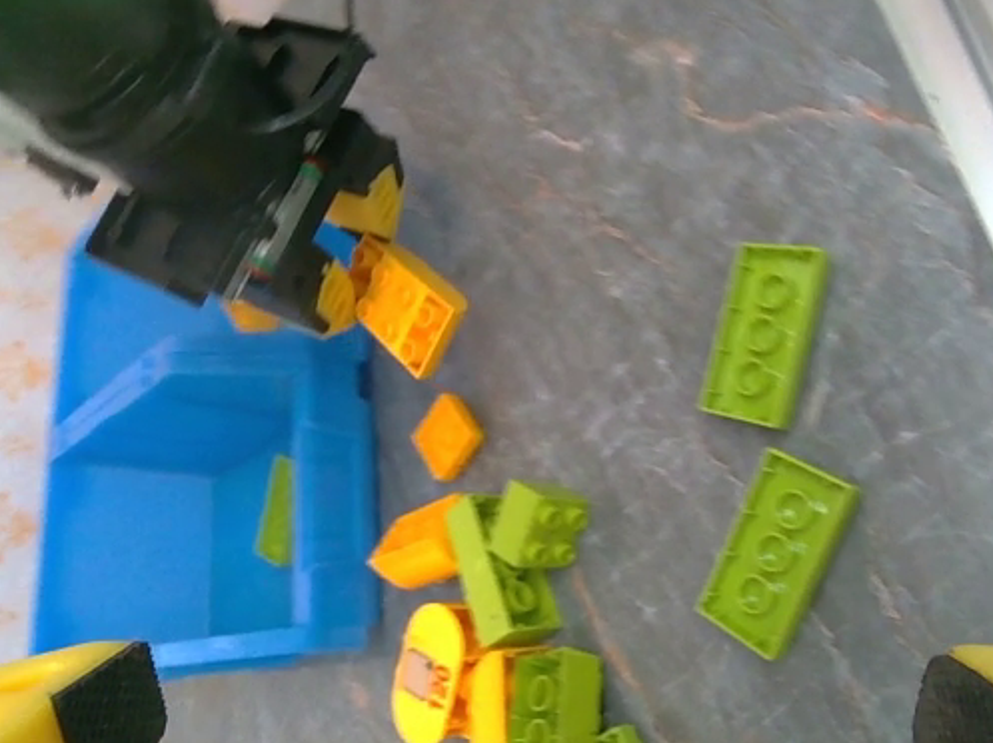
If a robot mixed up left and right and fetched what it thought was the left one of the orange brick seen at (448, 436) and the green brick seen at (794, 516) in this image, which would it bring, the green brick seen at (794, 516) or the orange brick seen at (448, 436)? the green brick
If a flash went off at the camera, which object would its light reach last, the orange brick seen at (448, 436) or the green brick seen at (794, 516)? the orange brick
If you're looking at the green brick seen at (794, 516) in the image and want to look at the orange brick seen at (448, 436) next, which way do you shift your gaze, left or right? left
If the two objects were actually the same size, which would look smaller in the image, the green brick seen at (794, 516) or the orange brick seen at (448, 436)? the orange brick
